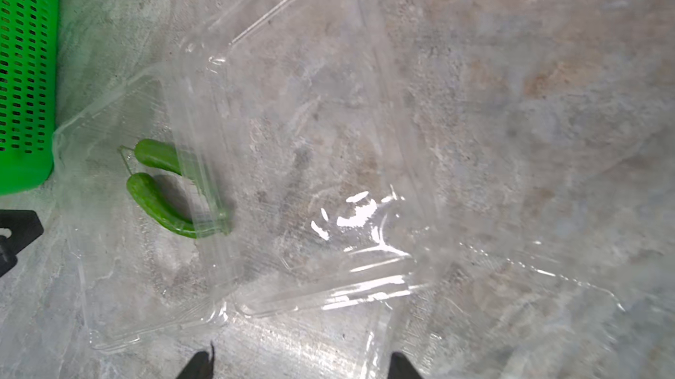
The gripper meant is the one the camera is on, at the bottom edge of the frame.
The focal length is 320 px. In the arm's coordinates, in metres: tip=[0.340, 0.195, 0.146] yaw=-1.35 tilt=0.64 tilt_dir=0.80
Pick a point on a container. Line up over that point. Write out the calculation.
Container: pixel (288, 80)
Going straight down, the gripper lands at: (380, 278)
Offset right in the picture: about -0.067 m
Offset up in the picture: about 0.134 m
Picture right, in the arm's axes = (cos(yaw), sin(yaw)) = (cos(-1.35), sin(-1.35)) = (0.219, -0.976)
Picture up, in the arm's axes = (-sin(yaw), cos(yaw)) = (0.976, 0.219)
Move = offset right * picture right + offset up * picture up = -0.067 * (0.219, -0.976) + 0.134 * (0.976, 0.219) = (0.116, 0.095) m
Target = tip + move = (0.340, 0.195) + (0.116, 0.095) = (0.456, 0.290) m
Distance to move = sqrt(0.116^2 + 0.095^2) = 0.150 m
Already lined up (within 0.02 m)? 0.150 >= 0.02, so no
